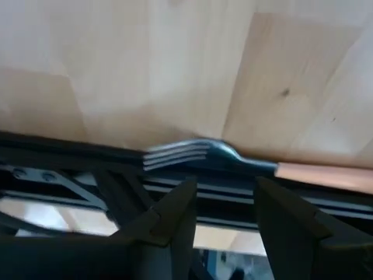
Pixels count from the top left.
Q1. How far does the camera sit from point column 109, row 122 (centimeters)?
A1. 17.5 cm.

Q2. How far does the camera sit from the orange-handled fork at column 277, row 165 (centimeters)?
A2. 18.2 cm.

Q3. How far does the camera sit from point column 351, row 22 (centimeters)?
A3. 11.2 cm.

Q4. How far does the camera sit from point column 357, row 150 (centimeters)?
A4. 17.1 cm.

